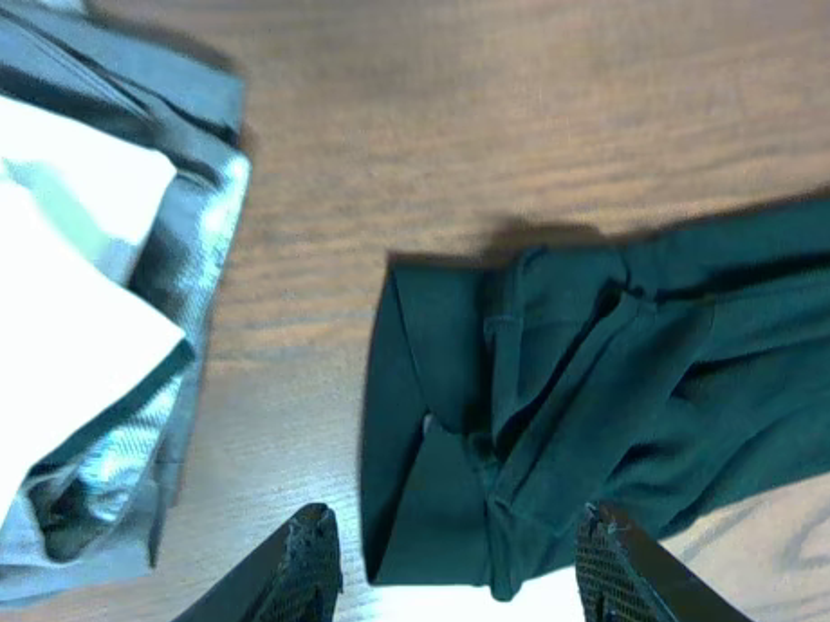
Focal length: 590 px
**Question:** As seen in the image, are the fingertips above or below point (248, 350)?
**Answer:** below

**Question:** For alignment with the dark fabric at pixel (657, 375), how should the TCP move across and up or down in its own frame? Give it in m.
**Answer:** 0.116 m right and 0.105 m down

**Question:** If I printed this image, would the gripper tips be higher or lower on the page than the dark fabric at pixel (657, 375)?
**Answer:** lower

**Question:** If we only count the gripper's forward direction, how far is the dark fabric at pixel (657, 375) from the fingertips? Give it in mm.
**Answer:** 224 mm

